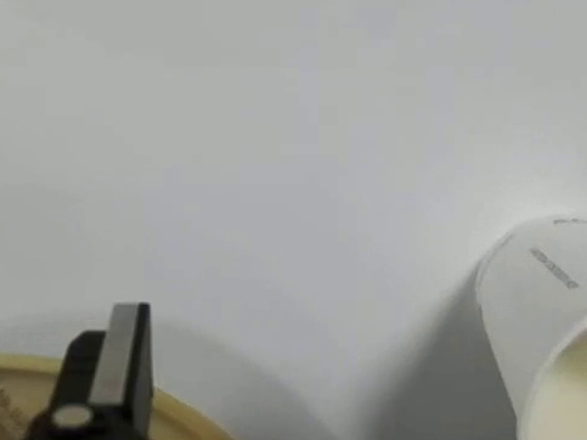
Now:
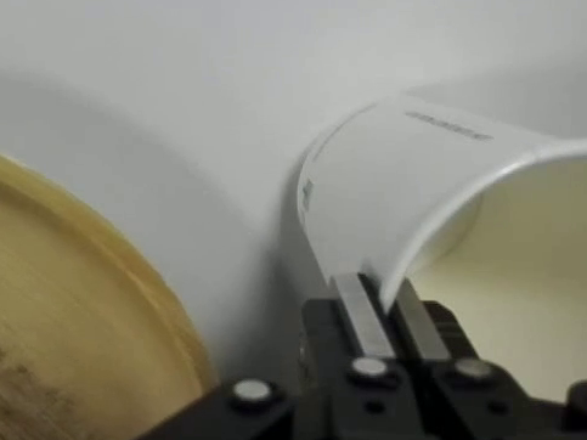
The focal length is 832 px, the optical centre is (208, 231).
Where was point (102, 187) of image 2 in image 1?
[231, 415]
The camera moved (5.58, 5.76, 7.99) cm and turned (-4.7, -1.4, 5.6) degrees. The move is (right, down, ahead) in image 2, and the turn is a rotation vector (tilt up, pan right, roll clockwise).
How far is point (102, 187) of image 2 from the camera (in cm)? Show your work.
Match in image 1: (231, 415)
Lens distortion: small
Corrected for the turn = (231, 415) rotated by (4.7, 1.4, -5.6) degrees = (265, 341)
Disparity in x = 265 - 102 = 163 px
Pixels from centre = 265 - 208 = 57 px
Depth = (focal length · move right - pixels from centre · move ahead) / disparity = (832 · 5.58 - 57 · 7.99) / 163 = (4642.56 - 455.43) / 163 = 4187.13 / 163 = 25.7 cm
